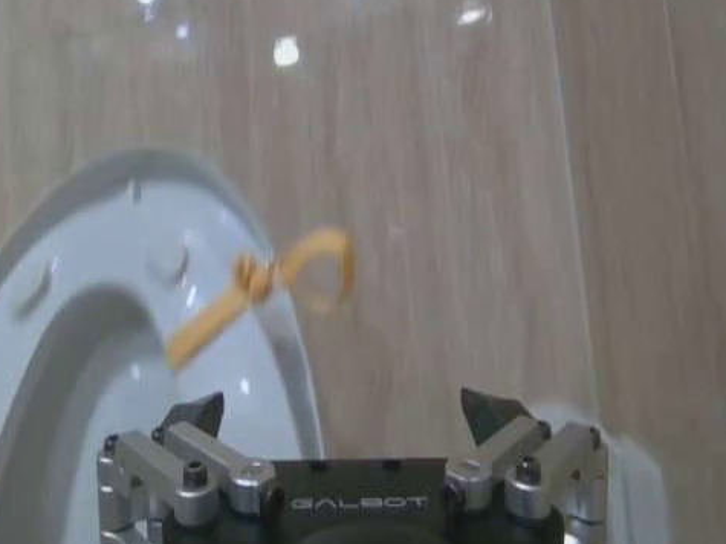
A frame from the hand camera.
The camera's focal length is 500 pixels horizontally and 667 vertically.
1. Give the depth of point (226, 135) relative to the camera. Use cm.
69.4 centimeters
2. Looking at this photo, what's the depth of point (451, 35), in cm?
67.5 centimeters
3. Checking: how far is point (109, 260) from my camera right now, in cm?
41.7 centimeters
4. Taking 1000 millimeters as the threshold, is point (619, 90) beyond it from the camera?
no
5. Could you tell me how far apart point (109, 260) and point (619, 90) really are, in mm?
564 millimeters
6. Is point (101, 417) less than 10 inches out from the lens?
no
